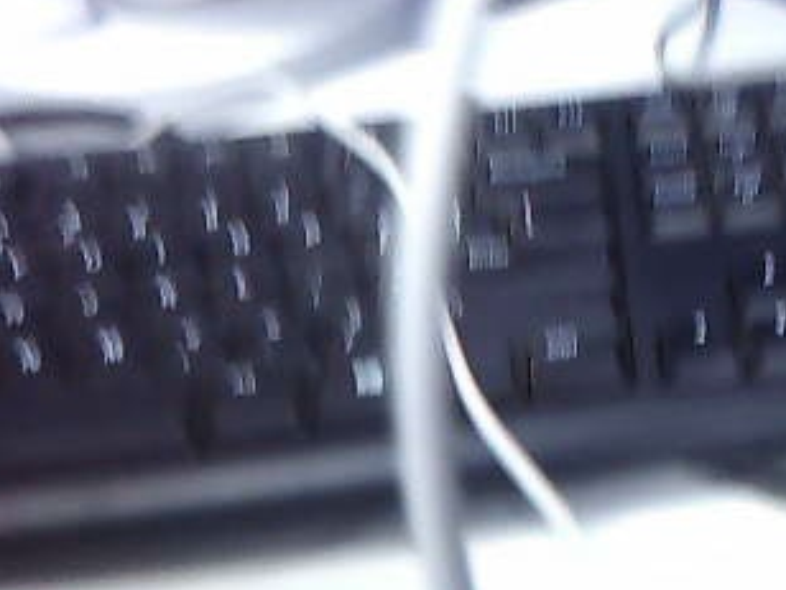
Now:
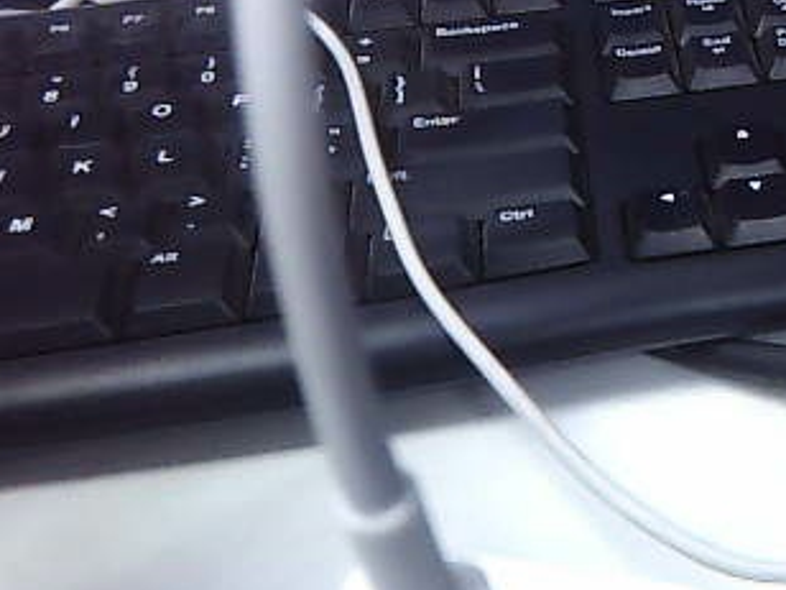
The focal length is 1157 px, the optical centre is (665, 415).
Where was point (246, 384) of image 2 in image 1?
[315, 500]
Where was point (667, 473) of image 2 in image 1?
[697, 587]
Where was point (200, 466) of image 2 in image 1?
[268, 572]
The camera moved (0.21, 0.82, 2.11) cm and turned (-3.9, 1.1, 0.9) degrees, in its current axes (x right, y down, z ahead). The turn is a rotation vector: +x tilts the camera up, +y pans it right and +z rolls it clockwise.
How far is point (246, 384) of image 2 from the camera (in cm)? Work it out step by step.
Match in image 1: (315, 500)
Lens distortion: small
Without the rotation = (315, 500) rotated by (3.9, -1.1, -0.9) degrees = (292, 427)
Disparity in x = 292 - 246 = 46 px
Pixels from centre = 292 - 665 = -373 px
Depth = (focal length · move right - pixels from centre · move ahead) / disparity = (1157 · 0.21 - (-373) · 2.11) / 46 = (242.97 - (-787.03)) / 46 = 1030 / 46 = 22.4 cm
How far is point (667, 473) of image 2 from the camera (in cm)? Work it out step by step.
Match in image 1: (697, 587)
Lens distortion: small
Without the rotation = (697, 587) rotated by (3.9, -1.1, -0.9) degrees = (677, 507)
Disparity in y = 507 - 473 = 34 px
Pixels from centre = 507 - 415 = 92 px
Depth = (focal length · move down - pixels from centre · move ahead) / disparity = (1157 · 0.82 - 92 · 2.11) / 34 = (948.74 - 194.12) / 34 = 754.62 / 34 = 22.2 cm
